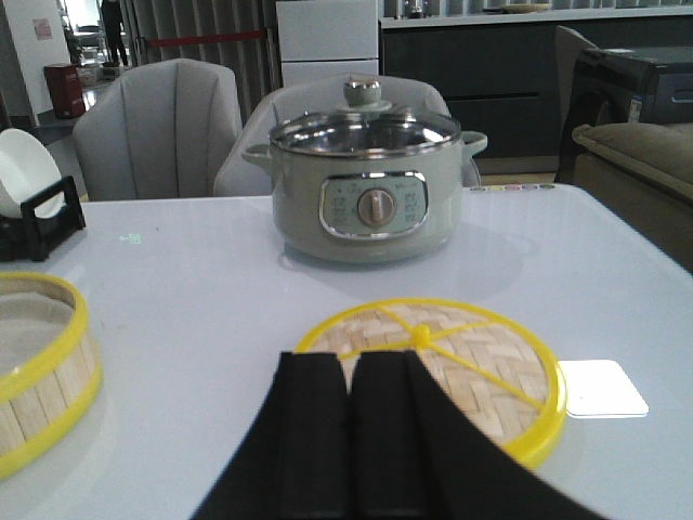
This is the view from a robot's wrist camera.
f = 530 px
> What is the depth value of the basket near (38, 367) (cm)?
38.2 centimeters
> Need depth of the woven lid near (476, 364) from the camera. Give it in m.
0.410 meters
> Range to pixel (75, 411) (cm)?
41.5 centimeters
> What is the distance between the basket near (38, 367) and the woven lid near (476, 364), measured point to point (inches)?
12.6 inches
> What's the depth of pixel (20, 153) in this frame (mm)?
697 millimeters
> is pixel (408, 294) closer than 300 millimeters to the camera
No
